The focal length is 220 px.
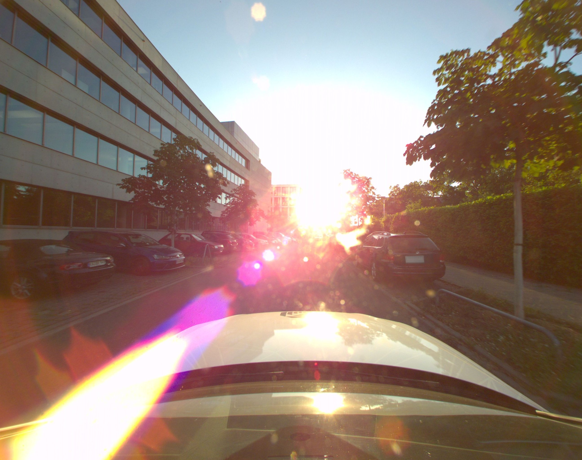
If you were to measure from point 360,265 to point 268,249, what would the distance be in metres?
14.0

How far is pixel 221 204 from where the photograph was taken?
27.7 metres

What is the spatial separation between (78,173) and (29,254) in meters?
8.76

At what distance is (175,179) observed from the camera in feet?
30.5

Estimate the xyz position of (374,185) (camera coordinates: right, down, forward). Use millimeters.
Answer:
(4592, -2444, 12593)

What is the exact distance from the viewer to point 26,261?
187 inches

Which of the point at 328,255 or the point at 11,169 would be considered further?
the point at 328,255

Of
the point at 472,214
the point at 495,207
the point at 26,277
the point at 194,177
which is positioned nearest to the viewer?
the point at 26,277

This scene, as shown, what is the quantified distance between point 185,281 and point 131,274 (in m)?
2.33

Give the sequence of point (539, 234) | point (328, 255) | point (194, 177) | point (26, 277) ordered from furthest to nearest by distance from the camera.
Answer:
1. point (328, 255)
2. point (194, 177)
3. point (539, 234)
4. point (26, 277)

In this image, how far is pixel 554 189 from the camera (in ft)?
17.8

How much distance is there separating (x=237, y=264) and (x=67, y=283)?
622 centimetres

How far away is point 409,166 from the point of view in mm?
4136

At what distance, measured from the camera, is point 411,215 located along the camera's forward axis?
12.9 metres

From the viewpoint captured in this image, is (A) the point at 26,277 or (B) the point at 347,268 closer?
(A) the point at 26,277

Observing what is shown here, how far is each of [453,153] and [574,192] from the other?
4.18 meters

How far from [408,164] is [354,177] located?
9.20 metres

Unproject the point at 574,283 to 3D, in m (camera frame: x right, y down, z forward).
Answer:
(7.05, 1.36, 5.49)

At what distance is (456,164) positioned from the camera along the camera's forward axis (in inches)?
132

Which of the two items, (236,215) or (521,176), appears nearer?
(521,176)

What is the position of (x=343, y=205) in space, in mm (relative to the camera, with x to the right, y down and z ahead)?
(2775, -1296, 12401)

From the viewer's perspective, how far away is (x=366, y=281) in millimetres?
6641

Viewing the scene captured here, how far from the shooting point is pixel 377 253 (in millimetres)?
6246
